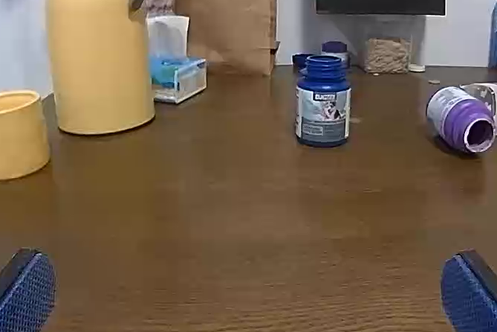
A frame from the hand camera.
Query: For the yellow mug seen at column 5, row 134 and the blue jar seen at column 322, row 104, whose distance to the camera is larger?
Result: The blue jar is more distant.
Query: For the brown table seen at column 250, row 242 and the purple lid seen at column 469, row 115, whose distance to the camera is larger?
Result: The purple lid is more distant.
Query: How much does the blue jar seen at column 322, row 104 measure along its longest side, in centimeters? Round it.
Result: Probably 11cm.
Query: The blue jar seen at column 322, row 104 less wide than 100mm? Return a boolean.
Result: true
